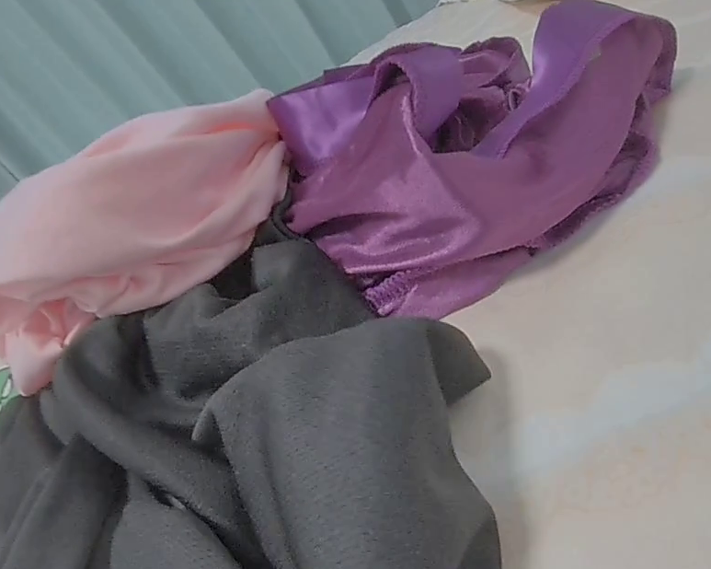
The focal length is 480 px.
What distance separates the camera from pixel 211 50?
4.381 feet

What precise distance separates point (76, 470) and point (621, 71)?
243 mm

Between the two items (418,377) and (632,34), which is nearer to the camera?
(418,377)

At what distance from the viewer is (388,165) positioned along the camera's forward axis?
14.6 cm

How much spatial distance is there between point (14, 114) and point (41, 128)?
0.106 metres

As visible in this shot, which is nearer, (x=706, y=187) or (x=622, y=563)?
(x=622, y=563)

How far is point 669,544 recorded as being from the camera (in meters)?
0.069

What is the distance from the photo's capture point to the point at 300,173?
0.226 m

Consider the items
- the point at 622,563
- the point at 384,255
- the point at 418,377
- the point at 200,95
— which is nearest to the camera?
the point at 622,563

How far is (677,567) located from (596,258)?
0.319 feet

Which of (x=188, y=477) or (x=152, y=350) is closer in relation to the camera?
(x=188, y=477)

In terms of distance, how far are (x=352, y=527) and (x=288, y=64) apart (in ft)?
4.842

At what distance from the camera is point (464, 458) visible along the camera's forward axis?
111 mm

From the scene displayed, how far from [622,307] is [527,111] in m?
0.073

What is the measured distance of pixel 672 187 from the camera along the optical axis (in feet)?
0.485

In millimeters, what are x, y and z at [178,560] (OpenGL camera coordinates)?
(-44, -63, -97)

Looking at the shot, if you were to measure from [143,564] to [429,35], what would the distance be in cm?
76.5

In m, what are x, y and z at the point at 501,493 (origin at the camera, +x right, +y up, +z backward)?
(0.034, -0.046, -0.097)

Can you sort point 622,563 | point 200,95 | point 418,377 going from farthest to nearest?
point 200,95 → point 418,377 → point 622,563

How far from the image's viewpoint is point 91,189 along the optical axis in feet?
0.531

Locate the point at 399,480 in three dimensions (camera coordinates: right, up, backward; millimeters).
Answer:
(8, -36, -84)

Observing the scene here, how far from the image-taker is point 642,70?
6.60 inches

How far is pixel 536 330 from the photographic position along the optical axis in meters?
0.132
